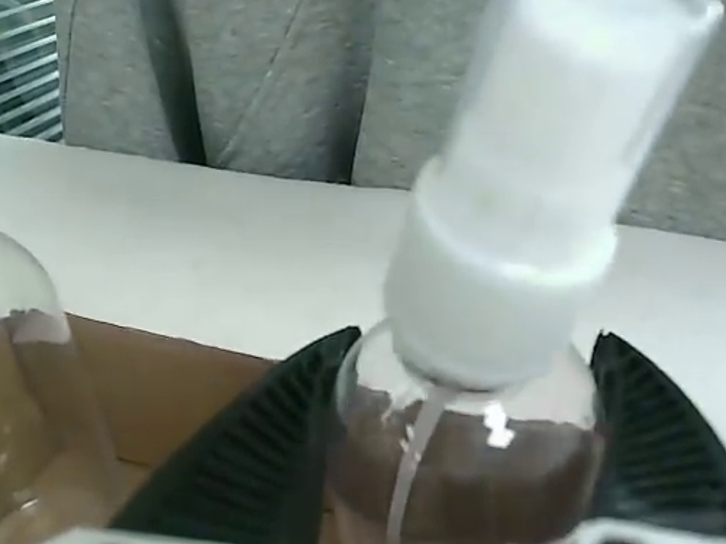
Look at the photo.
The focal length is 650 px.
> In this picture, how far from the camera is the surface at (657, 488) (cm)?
The estimated depth of the surface at (657, 488) from the camera is 8.3cm.
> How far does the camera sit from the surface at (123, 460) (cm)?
Looking through the camera, the surface at (123, 460) is about 23.0cm away.
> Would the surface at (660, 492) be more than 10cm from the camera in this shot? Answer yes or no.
no
